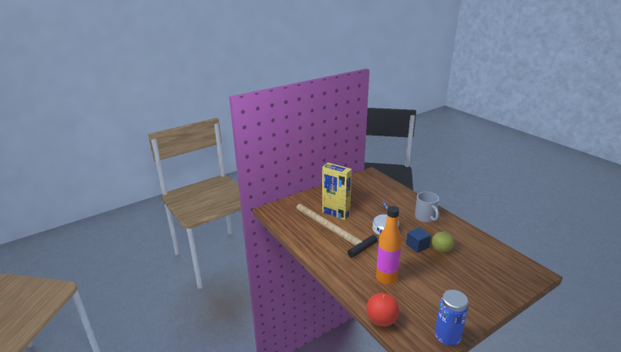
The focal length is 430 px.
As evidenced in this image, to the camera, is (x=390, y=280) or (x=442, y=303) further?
(x=390, y=280)

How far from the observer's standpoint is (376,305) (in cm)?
103.0

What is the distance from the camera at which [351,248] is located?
1.291 metres

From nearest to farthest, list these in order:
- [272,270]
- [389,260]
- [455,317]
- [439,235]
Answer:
[455,317] < [389,260] < [439,235] < [272,270]

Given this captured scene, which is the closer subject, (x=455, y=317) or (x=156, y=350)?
(x=455, y=317)

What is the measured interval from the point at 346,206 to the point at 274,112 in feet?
1.352

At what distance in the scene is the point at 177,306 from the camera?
238.6 centimetres

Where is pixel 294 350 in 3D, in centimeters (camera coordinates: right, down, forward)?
(-8.2, 86.6, 211.9)

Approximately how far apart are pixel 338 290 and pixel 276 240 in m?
0.622

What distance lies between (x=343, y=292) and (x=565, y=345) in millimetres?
1619

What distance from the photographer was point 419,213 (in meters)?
1.444

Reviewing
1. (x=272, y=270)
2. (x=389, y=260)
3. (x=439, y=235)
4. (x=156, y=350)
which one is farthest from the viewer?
(x=156, y=350)

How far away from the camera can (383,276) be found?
1179mm

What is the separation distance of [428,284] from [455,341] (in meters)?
0.211

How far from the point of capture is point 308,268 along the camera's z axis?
127.0 cm

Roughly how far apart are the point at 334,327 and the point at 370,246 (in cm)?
108.5

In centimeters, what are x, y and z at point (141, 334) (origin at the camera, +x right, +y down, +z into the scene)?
(-88.0, 82.7, 222.0)

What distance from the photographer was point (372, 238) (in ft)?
4.358

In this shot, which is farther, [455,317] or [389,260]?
[389,260]

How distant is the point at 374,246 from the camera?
133.7 centimetres

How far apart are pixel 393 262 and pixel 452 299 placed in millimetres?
215

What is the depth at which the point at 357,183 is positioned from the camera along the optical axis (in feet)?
5.507

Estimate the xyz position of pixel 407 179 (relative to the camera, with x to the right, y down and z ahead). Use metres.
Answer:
(0.613, 0.021, 2.688)
